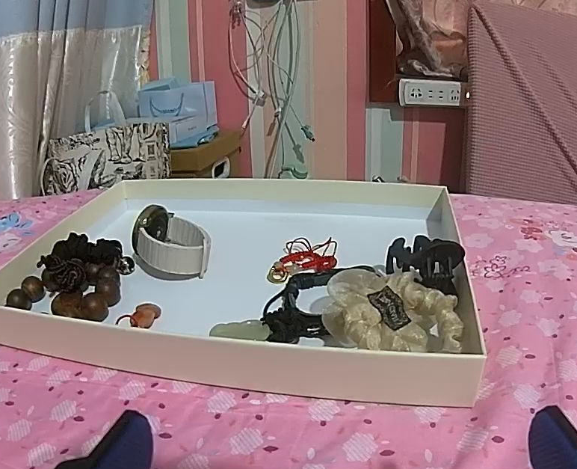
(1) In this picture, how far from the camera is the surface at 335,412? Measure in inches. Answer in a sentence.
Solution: The estimated depth of the surface at 335,412 from the camera is 8.3 in.
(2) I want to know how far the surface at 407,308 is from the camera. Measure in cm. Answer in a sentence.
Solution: Looking through the camera, the surface at 407,308 is about 24.4 cm away.
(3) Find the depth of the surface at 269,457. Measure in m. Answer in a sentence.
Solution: The distance between the lens and the surface at 269,457 is 0.187 m.
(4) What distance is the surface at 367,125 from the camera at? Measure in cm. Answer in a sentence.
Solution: The distance from the camera to the surface at 367,125 is 108.7 cm.
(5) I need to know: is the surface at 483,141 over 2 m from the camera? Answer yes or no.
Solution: No.
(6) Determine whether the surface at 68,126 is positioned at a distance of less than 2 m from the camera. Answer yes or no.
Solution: Yes.
